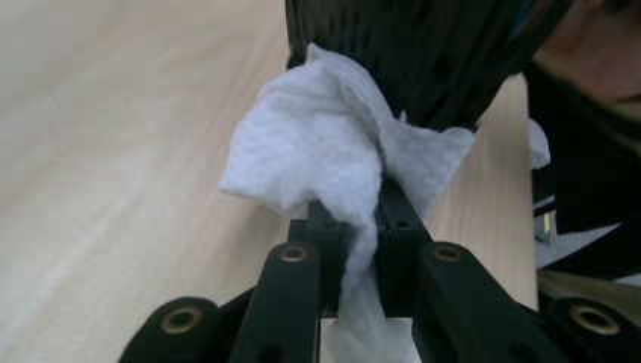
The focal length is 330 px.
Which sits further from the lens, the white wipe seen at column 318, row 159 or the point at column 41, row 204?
Farther: the point at column 41, row 204
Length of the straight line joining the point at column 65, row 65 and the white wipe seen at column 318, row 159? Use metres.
It comes to 0.139 meters.
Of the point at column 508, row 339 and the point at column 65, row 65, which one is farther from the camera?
The point at column 65, row 65 is further away.
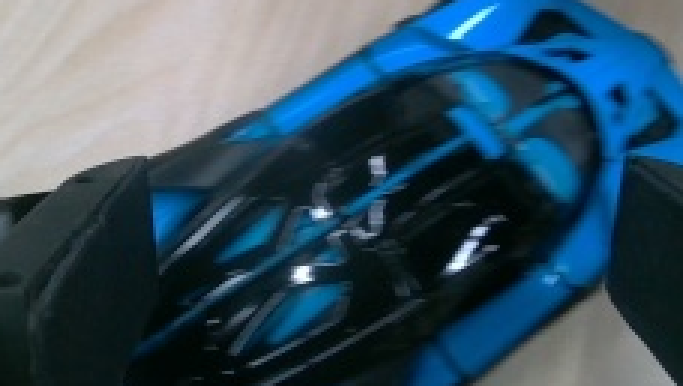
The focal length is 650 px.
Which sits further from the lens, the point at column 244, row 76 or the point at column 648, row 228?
Farther: the point at column 244, row 76
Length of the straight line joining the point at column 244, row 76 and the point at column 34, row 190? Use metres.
It comes to 0.054 meters.
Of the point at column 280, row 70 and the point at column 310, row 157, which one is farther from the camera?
The point at column 280, row 70 is further away.
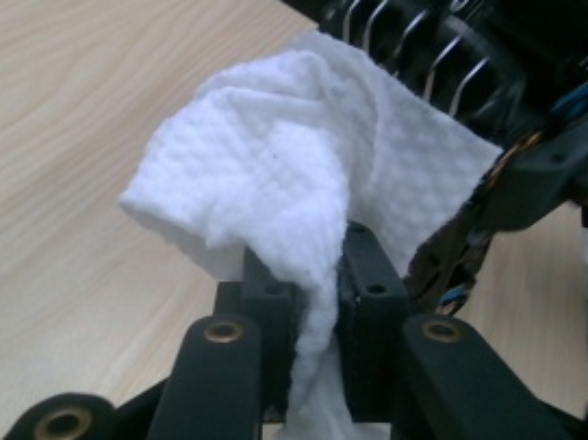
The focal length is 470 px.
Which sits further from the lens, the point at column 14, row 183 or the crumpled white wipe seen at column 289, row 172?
Farther: the point at column 14, row 183
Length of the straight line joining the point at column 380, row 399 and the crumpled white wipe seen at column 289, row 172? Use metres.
It comes to 0.045 meters.
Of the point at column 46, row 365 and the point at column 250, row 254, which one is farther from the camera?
The point at column 46, row 365 is further away.
